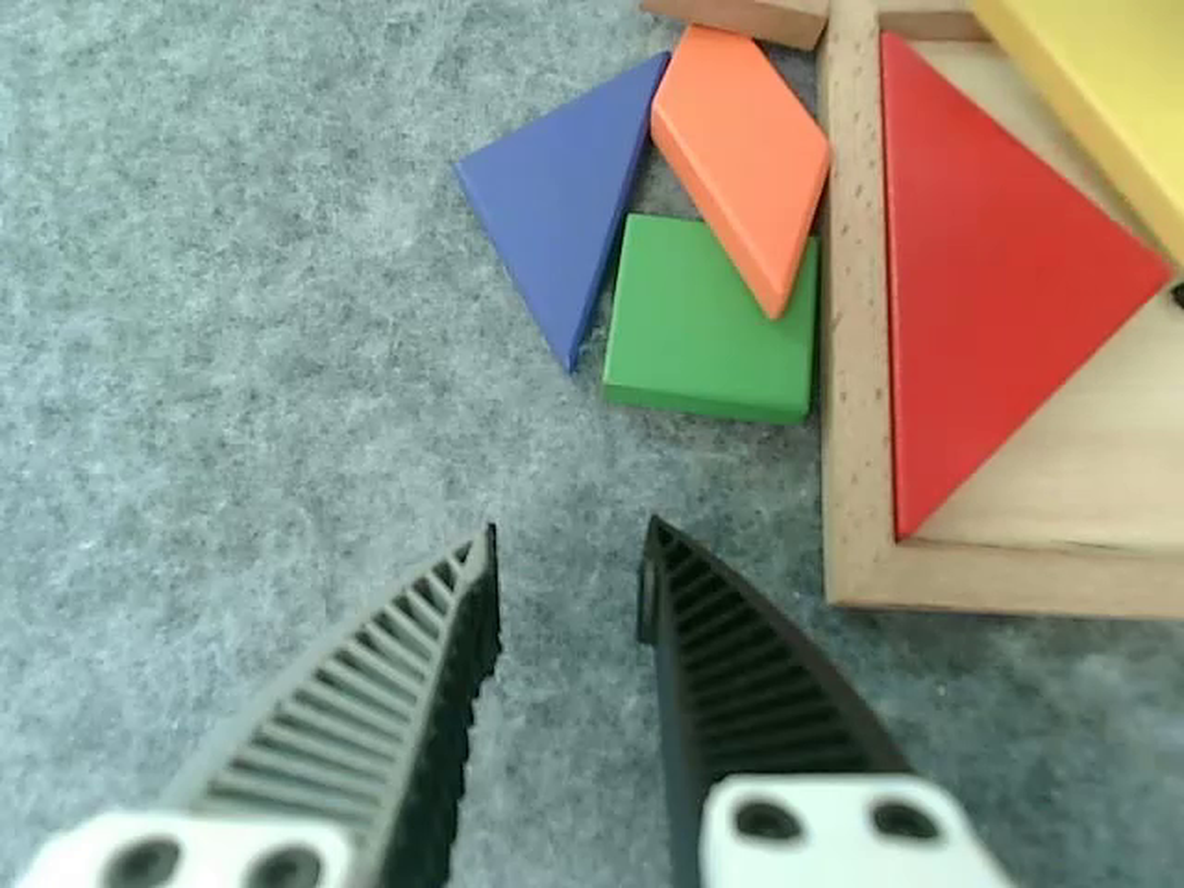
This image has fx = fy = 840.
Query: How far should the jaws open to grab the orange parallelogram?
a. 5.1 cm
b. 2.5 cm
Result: b.
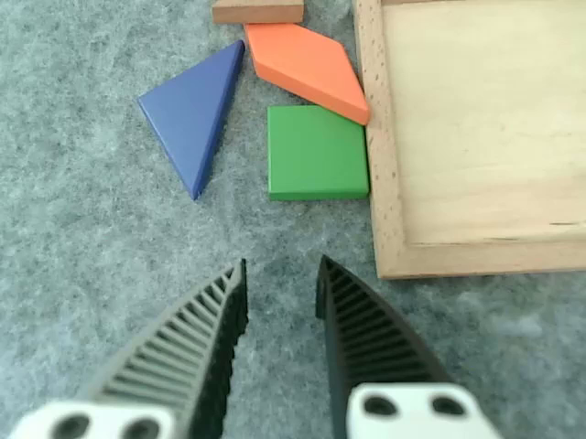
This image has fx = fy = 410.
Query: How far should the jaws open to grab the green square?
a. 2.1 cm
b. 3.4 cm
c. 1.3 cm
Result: b.
